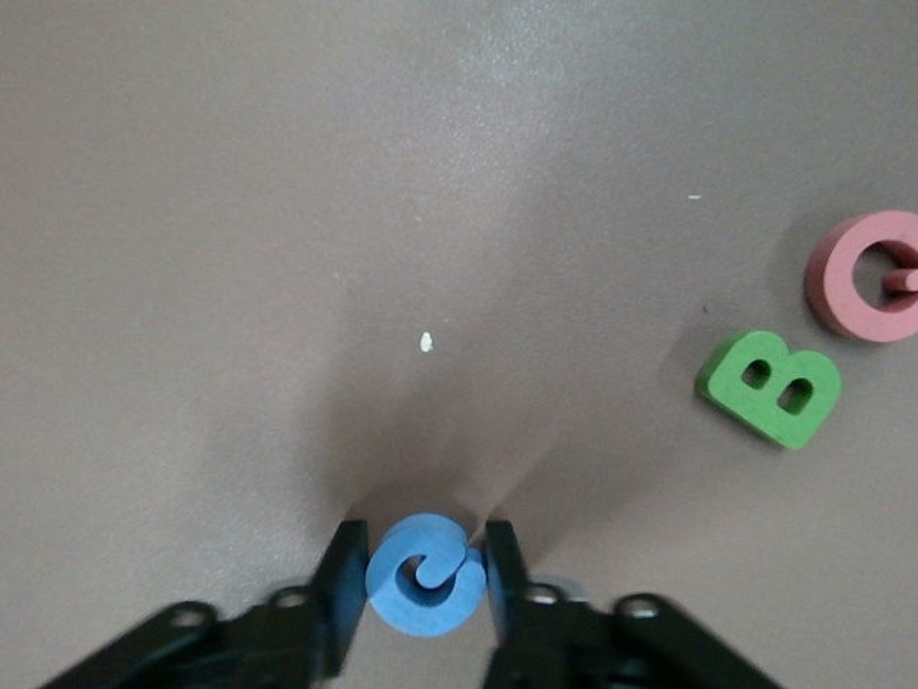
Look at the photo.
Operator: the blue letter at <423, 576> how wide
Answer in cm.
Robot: 3.1
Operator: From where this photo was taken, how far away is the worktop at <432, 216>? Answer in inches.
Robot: 5.8
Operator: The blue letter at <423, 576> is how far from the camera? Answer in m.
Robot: 0.150
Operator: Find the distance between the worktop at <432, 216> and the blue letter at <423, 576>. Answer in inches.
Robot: 3.8
